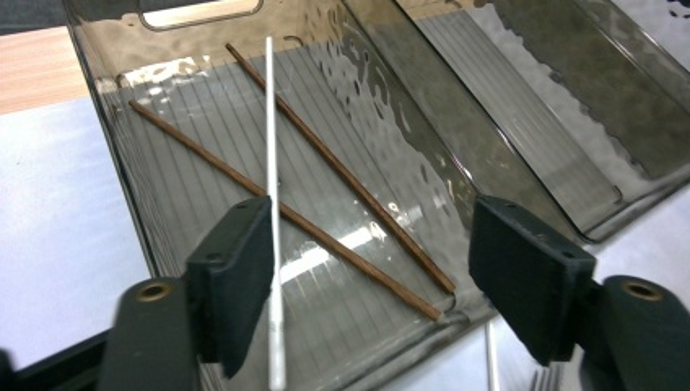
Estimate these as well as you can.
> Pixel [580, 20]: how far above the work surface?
71 millimeters
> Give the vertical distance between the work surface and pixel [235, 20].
25 millimeters
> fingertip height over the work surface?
120 millimeters
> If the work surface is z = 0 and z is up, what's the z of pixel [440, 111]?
49 millimeters
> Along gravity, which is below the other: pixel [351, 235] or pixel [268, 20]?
Pixel [351, 235]
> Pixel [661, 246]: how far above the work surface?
0 millimeters
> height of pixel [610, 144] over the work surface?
24 millimeters
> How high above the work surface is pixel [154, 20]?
35 millimeters
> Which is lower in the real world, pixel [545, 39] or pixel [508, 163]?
Pixel [545, 39]
